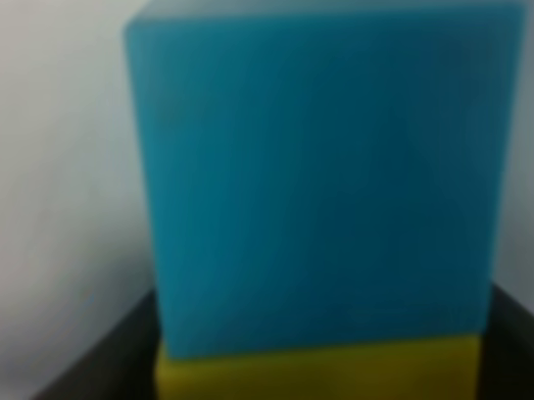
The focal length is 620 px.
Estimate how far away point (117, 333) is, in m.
0.108
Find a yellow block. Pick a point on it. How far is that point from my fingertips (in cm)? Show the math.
Where the fingertips would meet: at (305, 310), depth ≈ 12.0 cm
Yellow block: at (317, 370), depth ≈ 9.6 cm
Forward = object depth - fingertip depth = 9.6 - 12.0 = -2.4 cm
Right of the fingertips ≈ 0.1 cm
Down from the fingertips ≈ 0.3 cm
Distance = sqrt(forward^2 + right^2 + down^2) = sqrt((-2.4)^2 + 0.1^2 + 0.3^2) = 2.4 cm
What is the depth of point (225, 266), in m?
0.087
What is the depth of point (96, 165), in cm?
12.4
